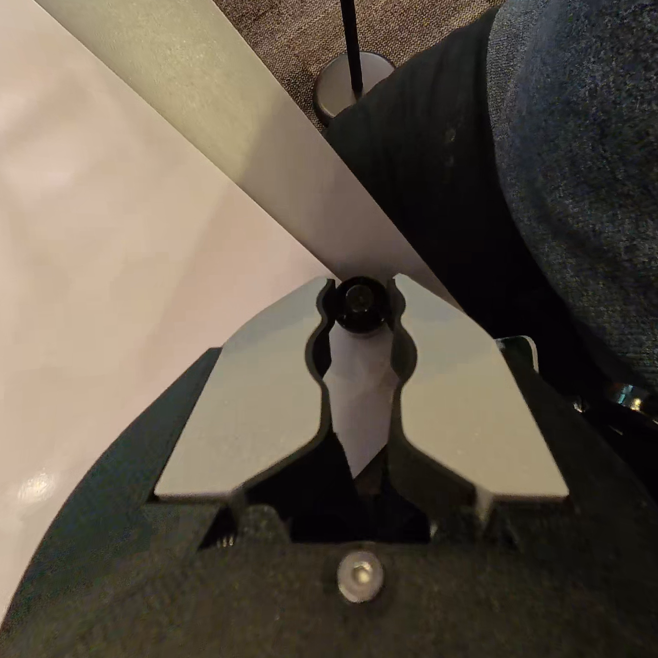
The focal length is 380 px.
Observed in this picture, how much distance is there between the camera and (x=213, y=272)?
15.7 cm

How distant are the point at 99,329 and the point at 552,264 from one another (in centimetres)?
19.3

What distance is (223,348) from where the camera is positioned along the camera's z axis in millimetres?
96

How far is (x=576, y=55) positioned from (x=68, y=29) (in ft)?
0.730

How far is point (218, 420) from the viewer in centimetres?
7.8

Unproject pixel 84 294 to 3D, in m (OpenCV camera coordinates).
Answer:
(-0.098, -0.015, 0.164)

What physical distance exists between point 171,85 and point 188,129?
0.081ft

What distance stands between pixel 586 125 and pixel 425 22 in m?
1.177

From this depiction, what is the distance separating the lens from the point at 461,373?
84 millimetres

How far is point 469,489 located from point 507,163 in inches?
7.28

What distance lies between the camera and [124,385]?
15.6 cm

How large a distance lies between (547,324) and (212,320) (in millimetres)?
167

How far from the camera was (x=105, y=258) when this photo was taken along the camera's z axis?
0.165m

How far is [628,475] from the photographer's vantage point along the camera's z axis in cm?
6.3

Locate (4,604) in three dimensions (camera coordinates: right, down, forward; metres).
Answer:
(-0.115, 0.097, 0.152)

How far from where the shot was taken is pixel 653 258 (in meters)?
0.117

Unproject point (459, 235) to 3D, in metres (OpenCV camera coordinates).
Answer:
(0.090, -0.065, 0.251)

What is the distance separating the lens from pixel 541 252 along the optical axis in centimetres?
16.9
